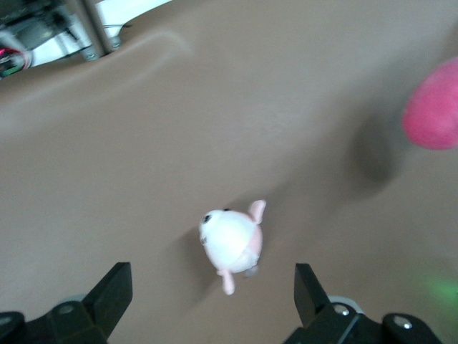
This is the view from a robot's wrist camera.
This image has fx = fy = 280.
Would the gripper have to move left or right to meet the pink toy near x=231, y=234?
right
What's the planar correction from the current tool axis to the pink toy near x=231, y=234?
right 0.010 meters and down 0.068 meters
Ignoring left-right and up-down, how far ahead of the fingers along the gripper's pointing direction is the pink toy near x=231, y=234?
roughly 0.311 meters
